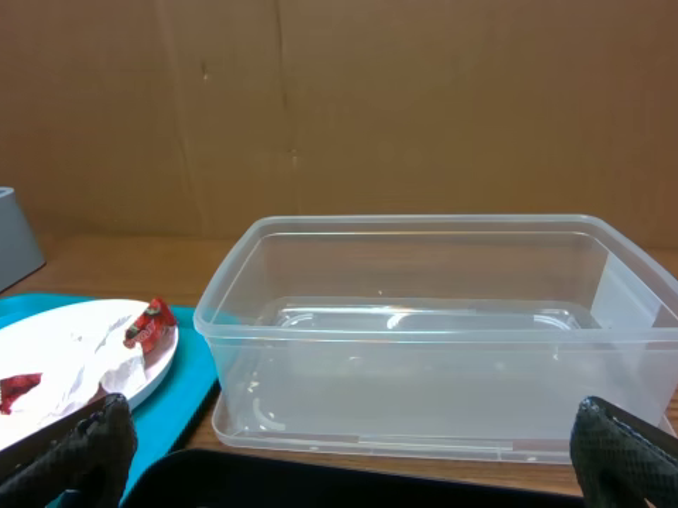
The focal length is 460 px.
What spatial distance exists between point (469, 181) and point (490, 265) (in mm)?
179

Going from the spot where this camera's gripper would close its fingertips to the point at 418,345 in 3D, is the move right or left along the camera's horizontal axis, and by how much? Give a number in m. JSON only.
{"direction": "right", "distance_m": 0.045}

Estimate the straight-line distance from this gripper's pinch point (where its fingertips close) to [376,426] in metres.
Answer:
0.236

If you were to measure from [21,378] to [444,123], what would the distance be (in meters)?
0.492

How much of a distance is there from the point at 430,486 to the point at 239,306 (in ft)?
0.664

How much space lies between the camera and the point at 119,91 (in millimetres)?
602

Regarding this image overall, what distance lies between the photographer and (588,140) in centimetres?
54.1

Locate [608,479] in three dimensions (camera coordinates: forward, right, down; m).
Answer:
(0.081, 0.049, 0.041)

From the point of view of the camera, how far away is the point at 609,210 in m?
0.574

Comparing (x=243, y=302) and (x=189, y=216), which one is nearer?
(x=243, y=302)

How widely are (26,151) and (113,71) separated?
7.81 inches

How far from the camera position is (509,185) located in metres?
0.580

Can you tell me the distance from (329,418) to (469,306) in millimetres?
211

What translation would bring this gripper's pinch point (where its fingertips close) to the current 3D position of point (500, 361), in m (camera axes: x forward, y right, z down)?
(0.178, 0.095, 0.031)

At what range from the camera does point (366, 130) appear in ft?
1.890

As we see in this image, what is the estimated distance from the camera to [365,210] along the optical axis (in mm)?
625

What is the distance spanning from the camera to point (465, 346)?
0.265 metres

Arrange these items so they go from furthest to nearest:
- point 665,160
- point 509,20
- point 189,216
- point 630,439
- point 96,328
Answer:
point 189,216 → point 665,160 → point 509,20 → point 96,328 → point 630,439

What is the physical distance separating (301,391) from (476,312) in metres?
0.227

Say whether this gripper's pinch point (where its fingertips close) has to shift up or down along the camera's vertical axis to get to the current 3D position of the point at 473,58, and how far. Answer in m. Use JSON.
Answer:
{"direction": "up", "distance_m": 0.260}

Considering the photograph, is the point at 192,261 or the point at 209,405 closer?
the point at 209,405

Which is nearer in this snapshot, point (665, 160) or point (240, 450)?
point (240, 450)

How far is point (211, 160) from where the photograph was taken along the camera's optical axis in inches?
24.66

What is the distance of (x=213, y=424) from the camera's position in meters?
0.330

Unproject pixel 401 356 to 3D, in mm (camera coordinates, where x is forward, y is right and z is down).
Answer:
(275, 38, 62)

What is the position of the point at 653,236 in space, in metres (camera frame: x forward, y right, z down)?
(0.580, 0.408, -0.023)

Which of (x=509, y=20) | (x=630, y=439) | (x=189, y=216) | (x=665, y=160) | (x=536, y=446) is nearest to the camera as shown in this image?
(x=630, y=439)
